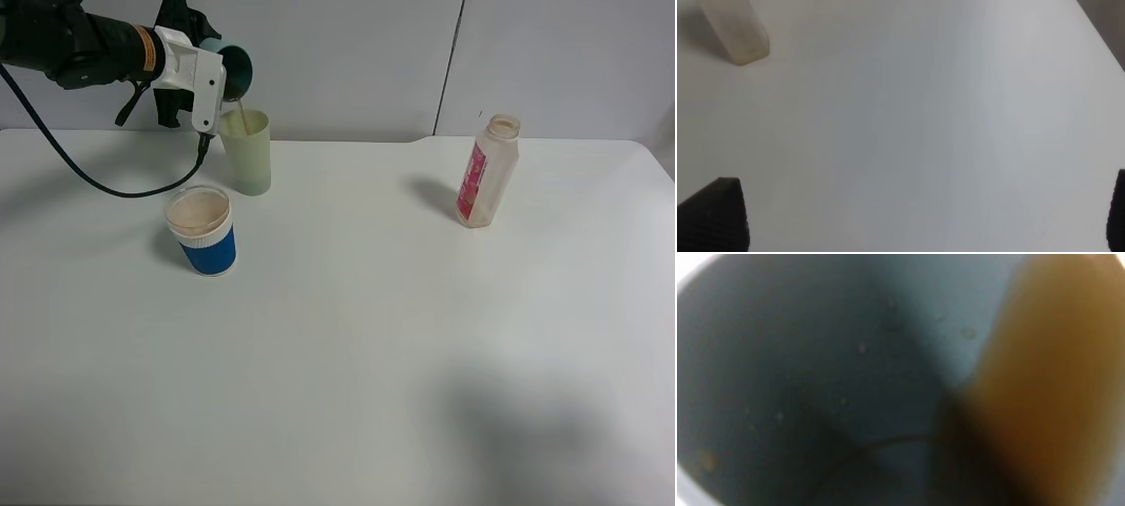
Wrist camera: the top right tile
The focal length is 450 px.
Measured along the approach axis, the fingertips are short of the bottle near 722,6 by 13.3 inches.
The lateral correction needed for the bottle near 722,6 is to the left.
